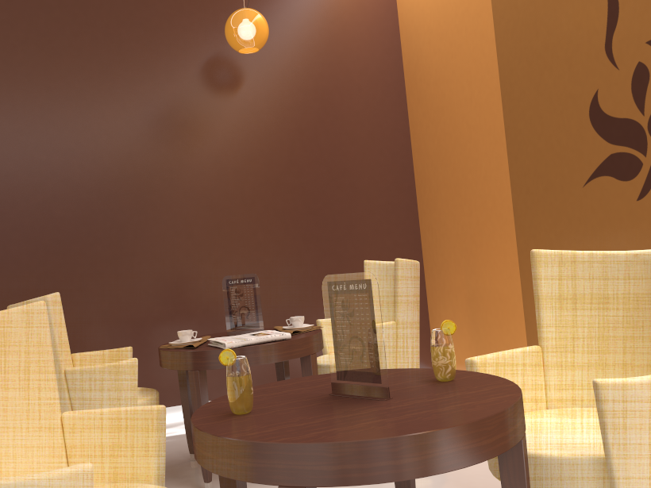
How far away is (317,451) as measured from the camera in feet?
4.84

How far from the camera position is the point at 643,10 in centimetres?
291

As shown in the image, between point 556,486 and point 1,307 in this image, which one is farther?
point 1,307

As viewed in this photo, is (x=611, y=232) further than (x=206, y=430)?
Yes

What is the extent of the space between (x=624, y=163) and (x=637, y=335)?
3.38ft

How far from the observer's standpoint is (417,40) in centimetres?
526

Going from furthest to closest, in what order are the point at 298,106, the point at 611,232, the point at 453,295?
the point at 298,106
the point at 453,295
the point at 611,232

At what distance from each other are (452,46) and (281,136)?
142cm

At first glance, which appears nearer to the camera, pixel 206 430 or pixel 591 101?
pixel 206 430

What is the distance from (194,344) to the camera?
11.3 feet

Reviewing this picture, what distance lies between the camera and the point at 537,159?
149 inches

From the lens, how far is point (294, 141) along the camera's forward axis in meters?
5.37

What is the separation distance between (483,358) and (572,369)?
1.09 ft

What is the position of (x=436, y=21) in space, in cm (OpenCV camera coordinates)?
(76, -154, 490)

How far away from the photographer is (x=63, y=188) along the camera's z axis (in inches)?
190

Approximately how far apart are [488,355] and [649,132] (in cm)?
124

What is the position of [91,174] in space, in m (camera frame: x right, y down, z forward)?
(-1.65, -0.49, 4.90)

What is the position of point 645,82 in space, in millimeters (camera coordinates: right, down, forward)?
(1304, -658, 2938)

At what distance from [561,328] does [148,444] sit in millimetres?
1455

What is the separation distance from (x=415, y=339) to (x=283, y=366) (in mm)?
771

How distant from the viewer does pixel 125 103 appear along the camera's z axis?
16.4 feet

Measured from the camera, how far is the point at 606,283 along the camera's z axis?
8.03 feet

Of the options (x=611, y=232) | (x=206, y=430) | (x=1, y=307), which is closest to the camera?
(x=206, y=430)
